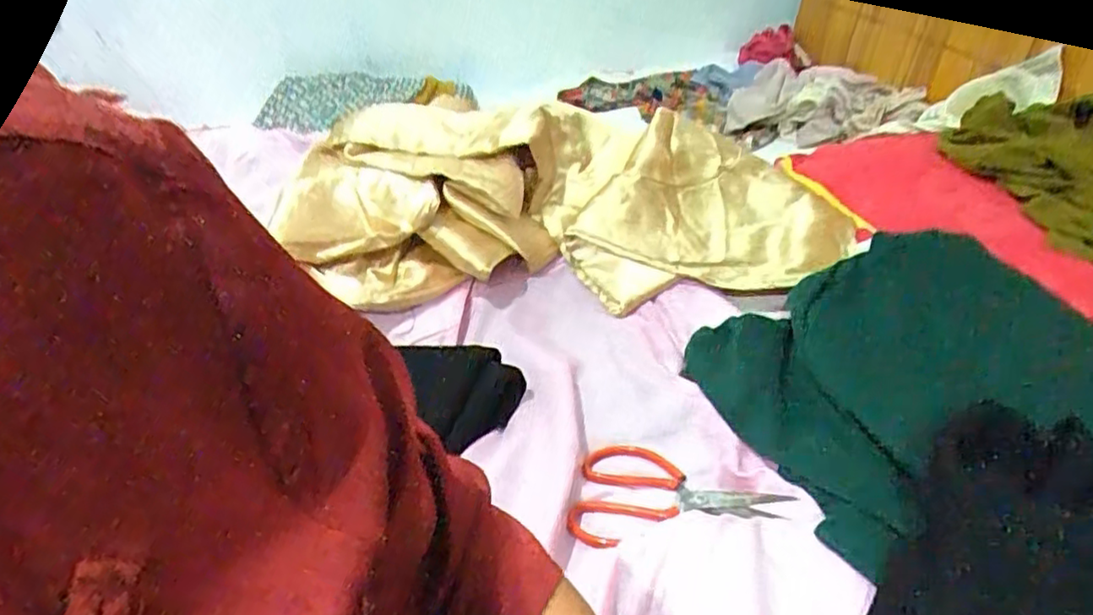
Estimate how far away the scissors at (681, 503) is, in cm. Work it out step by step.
Opposite edges: (573, 537), (797, 497)
Real size across the view ≈ 20.9 cm
Size in the image = sqrt((797 - 573)^2 + (537 - 497)^2) = 228 px
Focal length ≈ 660 px
Depth = focal length * real size / size in the image = 660 * 20.9 / 228 = 60.5 cm
